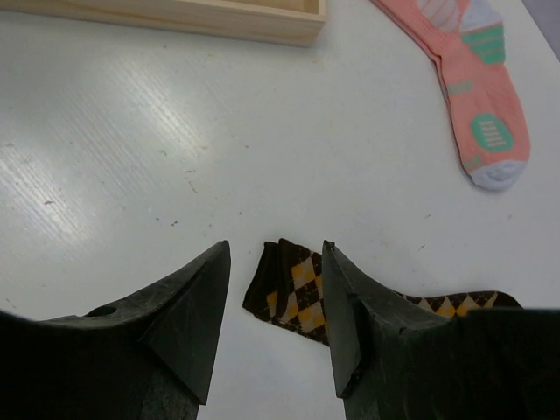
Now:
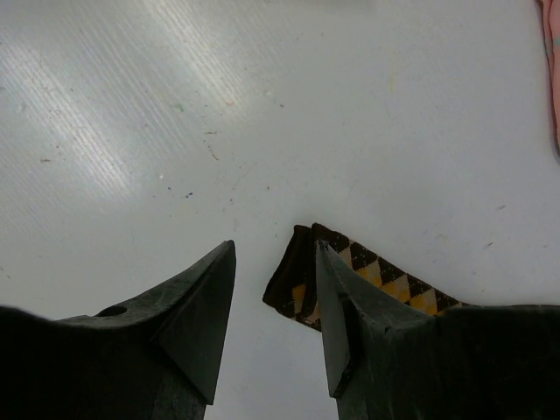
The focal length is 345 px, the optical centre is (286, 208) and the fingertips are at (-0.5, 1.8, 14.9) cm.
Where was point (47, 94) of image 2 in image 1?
[50, 148]
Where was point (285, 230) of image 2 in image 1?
[257, 247]
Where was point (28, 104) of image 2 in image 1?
[34, 156]
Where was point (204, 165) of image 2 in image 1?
[186, 198]
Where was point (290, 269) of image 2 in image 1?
[264, 279]
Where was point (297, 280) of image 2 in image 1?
[270, 288]
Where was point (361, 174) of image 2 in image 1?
[315, 197]
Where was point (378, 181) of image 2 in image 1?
[329, 202]
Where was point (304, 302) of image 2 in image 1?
[277, 307]
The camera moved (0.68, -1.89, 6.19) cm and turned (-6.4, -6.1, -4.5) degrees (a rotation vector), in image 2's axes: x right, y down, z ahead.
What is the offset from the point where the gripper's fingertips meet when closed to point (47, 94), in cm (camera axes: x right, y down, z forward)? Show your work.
Match in image 1: (50, 148)
Lens distortion: small
Without the rotation = (50, 148) rotated by (6.4, 6.1, 4.5) degrees = (101, 96)
Shift in x = 101 − 47 = 54 px
Pixels from centre = 101 − 286 = -185 px
Depth = (focal length × move right − pixels from centre × move ahead) ÷ shift = (345 × 0.68 − (-185) × 6.19) ÷ 54 = (234.6 − (-1145.15)) ÷ 54 = 1379.75 ÷ 54 = 25.6 cm
Right of the camera ≈ -18.0 cm
Down from the camera ≈ -8.5 cm
From the fingertips = (right, down, depth) − fingertips = (-18.0, -8.5, 25.6) − (-0.5, 1.8, 14.9) = (-17.5, -10.3, 10.7) cm
Between the fingers? no
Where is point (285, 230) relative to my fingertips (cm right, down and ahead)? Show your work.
Match in image 1: (257, 247)
Lens distortion: small
Without the rotation = (257, 247) rotated by (6.4, 6.1, 4.5) degrees = (292, 207)
Shift in y = 207 − 230 = -23 px
Pixels from centre = 207 − 208 = -1 px
Depth = (focal length × move down − pixels from centre × move ahead) ÷ shift = (345 × (-1.89) − (-1) × 6.19) ÷ (-23) = (-652.05 − (-6.19)) ÷ (-23) = -645.86 ÷ (-23) = 28.1 cm
Right of the camera = (x − centre x) × depth ÷ focal length = (285 − 286) × 28.1 ÷ 345 = -0.1 cm
Down from the camera = (y − centre y) × depth ÷ focal length = (230 − 208) × 28.1 ÷ 345 = 1.8 cm
From the fingertips = (right, down, depth) − fingertips = (-0.1, 1.8, 28.1) − (-0.5, 1.8, 14.9) = (0.4, 0.0, 13.2) cm
Between the fingers? no
